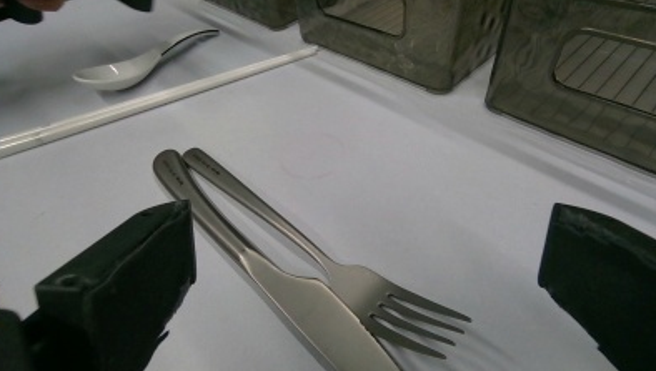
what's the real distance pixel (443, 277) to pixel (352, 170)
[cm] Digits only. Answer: 7.8
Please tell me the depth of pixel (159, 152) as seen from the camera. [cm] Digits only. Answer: 24.0
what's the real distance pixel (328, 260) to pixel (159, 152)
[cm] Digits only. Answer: 14.4
